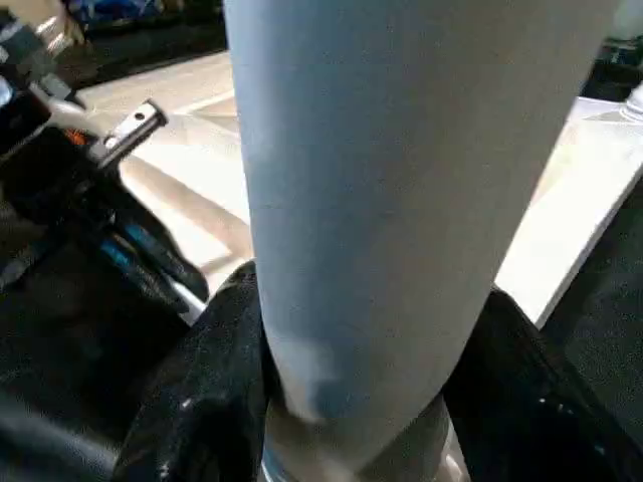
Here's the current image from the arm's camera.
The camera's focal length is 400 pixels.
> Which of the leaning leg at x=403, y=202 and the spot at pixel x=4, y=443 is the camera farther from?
the spot at pixel x=4, y=443
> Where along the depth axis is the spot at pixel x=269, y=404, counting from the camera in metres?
around 0.081 metres
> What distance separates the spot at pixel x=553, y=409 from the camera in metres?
around 0.058 metres
